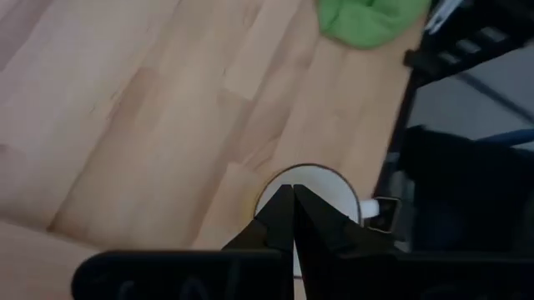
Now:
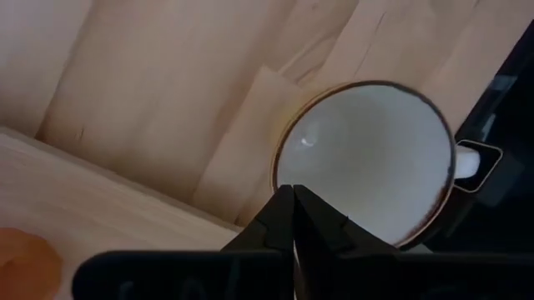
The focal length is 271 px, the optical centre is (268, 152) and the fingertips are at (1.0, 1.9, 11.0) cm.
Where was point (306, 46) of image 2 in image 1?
[259, 145]
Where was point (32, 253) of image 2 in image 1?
out of view
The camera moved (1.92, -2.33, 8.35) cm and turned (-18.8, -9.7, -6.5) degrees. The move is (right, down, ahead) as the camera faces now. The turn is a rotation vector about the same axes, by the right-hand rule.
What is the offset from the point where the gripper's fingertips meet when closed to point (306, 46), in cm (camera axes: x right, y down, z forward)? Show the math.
In image 1: (259, 145)
Lens distortion: small
With the camera's turn undone = (259, 145) rotated by (18.8, 9.7, 6.5) degrees = (313, 53)
Shift in x = 313 - 306 = 7 px, too small to triangulate
Depth ~ 23.7 cm
Right of the camera = (x - centre x) * depth / focal length = (306 - 268) * 23.7 / 271 = 3.3 cm
Down from the camera = (y - centre y) * depth / focal length = (46 - 152) * 23.7 / 271 = -9.3 cm
From the fingertips = (right, down, depth) - fingertips = (3.3, -9.3, 23.7) - (1.0, 1.9, 11.0) = (2.3, -11.2, 12.7) cm
Would the fingertips close on that exact spot? no
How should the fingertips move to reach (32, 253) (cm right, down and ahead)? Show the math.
In image 1: out of view, so can't triangulate
Depth ~ 18.0 cm
Right of the camera ~ -15.9 cm
Down from the camera ~ 6.8 cm
From the fingertips = (right, down, depth) - fingertips = (-15.9, 6.8, 18.0) - (1.0, 1.9, 11.0) = (-16.9, 4.9, 7.0) cm
Would the fingertips close on that exact spot? no
